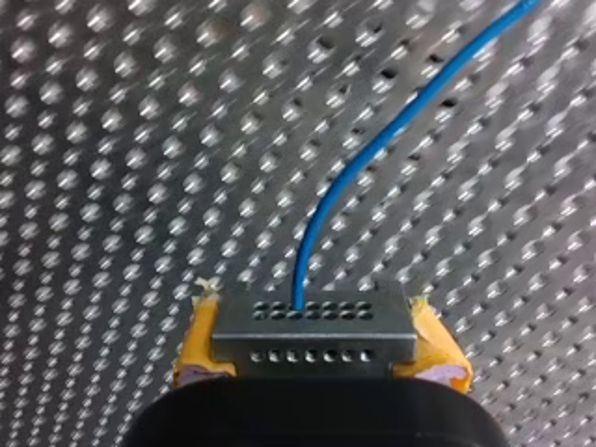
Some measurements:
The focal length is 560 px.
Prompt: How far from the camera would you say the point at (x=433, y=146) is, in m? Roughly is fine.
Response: 0.24 m.

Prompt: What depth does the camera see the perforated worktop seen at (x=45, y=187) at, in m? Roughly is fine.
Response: 0.28 m.

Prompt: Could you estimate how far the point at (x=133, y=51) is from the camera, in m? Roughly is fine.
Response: 0.24 m.

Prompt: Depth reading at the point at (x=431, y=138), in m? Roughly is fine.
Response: 0.24 m.

